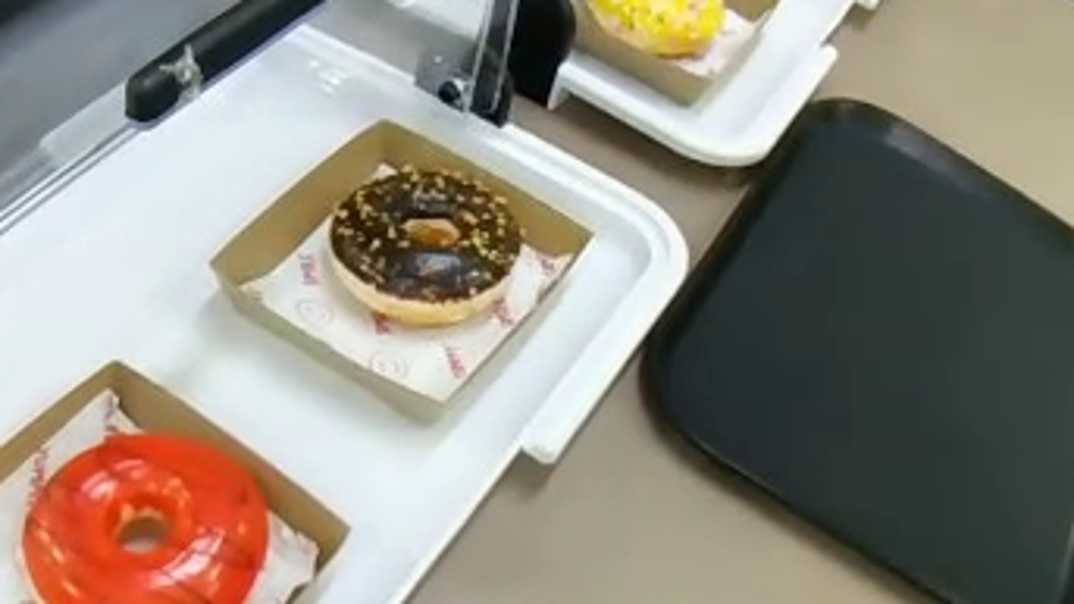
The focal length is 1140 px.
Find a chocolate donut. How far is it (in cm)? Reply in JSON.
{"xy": [421, 239], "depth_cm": 54.5}
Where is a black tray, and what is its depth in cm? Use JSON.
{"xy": [900, 348], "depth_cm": 58.7}
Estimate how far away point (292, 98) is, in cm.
62.9
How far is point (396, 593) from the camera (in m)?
0.449
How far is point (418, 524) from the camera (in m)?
0.476
